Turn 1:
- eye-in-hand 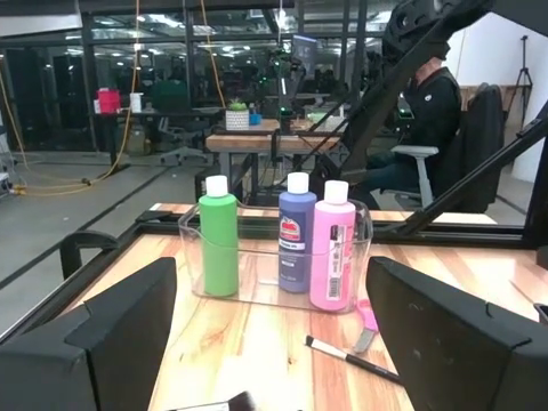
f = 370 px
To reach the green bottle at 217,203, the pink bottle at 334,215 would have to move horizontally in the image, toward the left.
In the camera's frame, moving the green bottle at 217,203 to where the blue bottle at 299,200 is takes 10.4 cm right, 0.4 cm up and 0.7 cm forward.
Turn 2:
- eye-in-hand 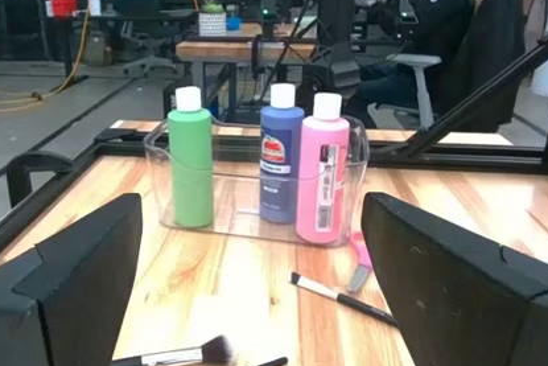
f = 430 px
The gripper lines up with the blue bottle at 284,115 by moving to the right.
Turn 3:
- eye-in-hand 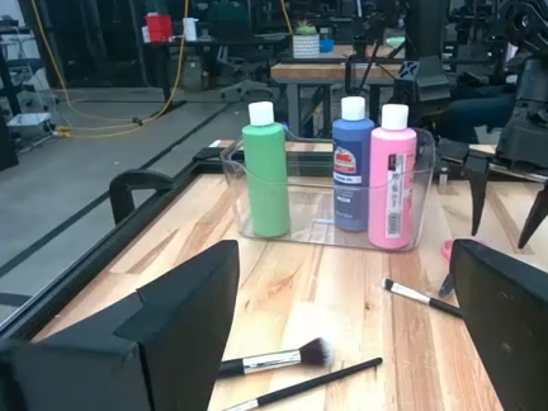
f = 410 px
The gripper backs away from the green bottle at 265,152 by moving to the right.
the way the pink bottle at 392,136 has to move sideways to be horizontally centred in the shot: left.
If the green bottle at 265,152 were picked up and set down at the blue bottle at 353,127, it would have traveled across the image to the right.
